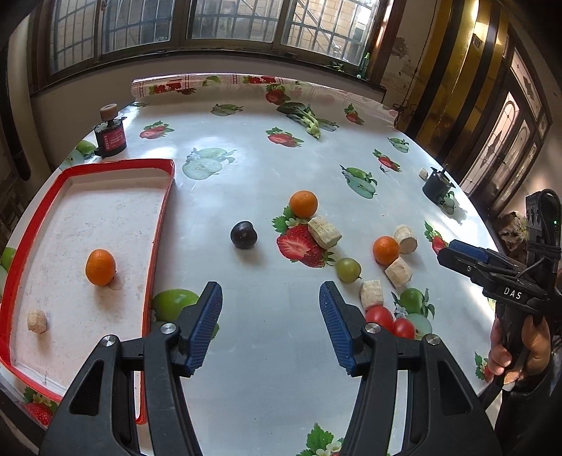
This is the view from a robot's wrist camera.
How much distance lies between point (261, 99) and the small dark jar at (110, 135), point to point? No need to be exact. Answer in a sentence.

It comes to 43 cm.

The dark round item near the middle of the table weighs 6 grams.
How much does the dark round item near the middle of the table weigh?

It weighs 6 grams.

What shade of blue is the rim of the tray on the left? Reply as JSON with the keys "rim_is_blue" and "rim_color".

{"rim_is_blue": false, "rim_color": "red"}

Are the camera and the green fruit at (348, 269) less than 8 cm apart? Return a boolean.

false

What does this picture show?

Black gripper fingers reach over a table with a fruit-patterned cover, where small round and blocky food-like items are scattered beside a shallow tray, and a hand holds a black device on the right.

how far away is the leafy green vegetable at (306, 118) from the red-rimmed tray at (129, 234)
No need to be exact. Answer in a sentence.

They're about 46 cm apart.

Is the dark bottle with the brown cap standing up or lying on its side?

standing upright

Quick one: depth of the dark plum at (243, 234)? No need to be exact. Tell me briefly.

Around 22 cm.

